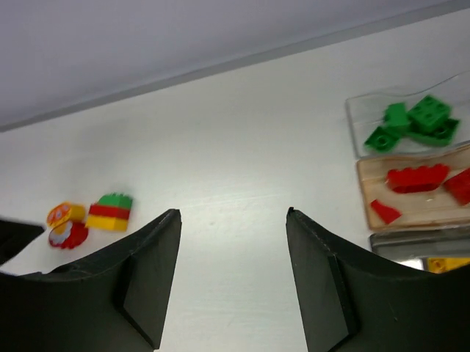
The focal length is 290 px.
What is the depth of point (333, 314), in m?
0.077
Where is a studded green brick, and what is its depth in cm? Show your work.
Position in the image: (382, 141)
Edges: (372, 133), (392, 147)
Apparent size = √((392 - 372)² + (147 - 133)²) = 24 px
Actual size ≈ 3.0 cm
Depth = focal length × actual size / apparent size = 290 × 3.0 / 24 = 36.2 cm
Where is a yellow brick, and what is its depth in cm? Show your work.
Position in the image: (103, 223)
Edges: (86, 220), (126, 226)
Apparent size = √((126 - 86)² + (226 - 220)²) = 40 px
Actual size ≈ 7.0 cm
Depth = focal length × actual size / apparent size = 290 × 7.0 / 40 = 50.8 cm
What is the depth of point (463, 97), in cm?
36.2
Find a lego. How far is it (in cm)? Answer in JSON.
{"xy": [424, 179], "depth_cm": 32.2}
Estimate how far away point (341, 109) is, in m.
0.418
